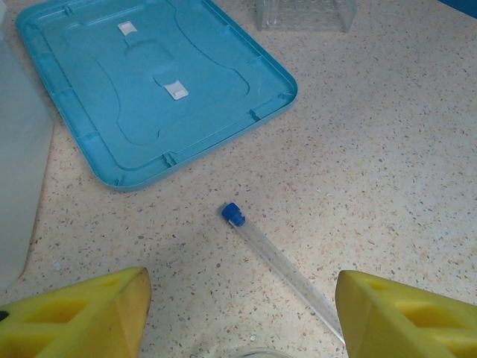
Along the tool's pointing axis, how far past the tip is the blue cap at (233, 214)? 0.151 m
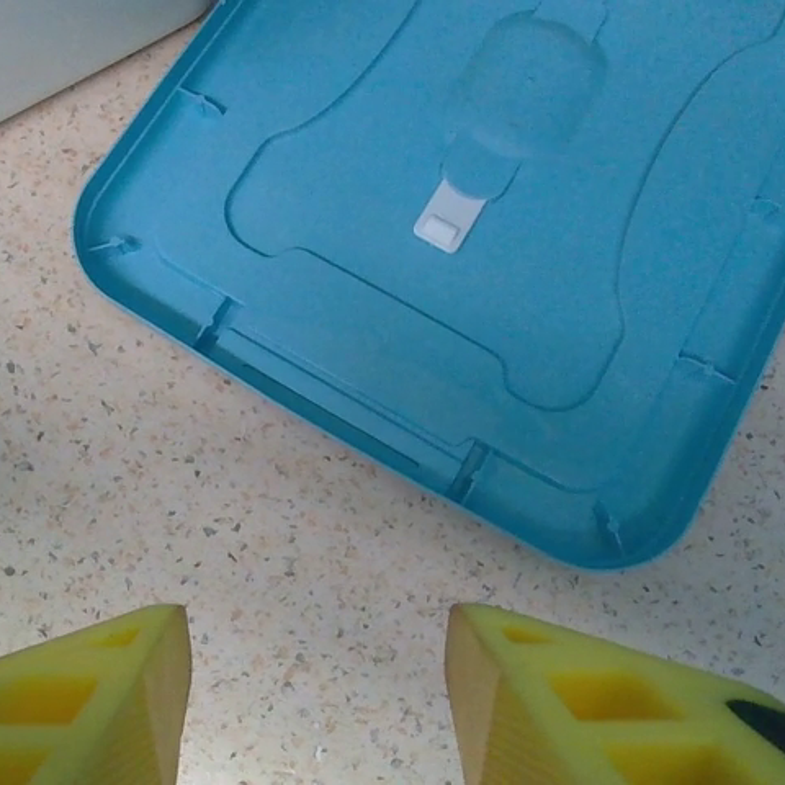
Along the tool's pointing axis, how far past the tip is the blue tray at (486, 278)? 0.169 m
